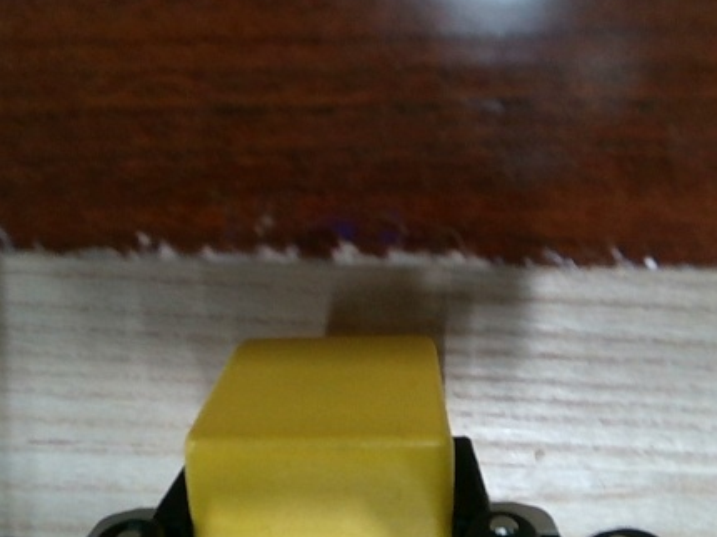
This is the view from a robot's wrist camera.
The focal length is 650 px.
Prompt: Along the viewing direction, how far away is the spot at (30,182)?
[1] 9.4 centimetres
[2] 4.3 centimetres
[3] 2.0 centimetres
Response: [1]

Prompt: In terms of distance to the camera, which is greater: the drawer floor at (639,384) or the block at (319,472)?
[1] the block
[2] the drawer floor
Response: [2]

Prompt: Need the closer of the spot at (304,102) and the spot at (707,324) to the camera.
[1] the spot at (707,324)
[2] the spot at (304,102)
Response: [2]

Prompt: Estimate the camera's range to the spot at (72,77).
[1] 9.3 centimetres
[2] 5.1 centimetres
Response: [1]

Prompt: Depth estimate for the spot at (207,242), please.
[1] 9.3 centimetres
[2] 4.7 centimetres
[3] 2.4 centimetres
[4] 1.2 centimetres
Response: [1]

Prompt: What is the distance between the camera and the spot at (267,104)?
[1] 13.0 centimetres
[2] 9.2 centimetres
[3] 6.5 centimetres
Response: [2]

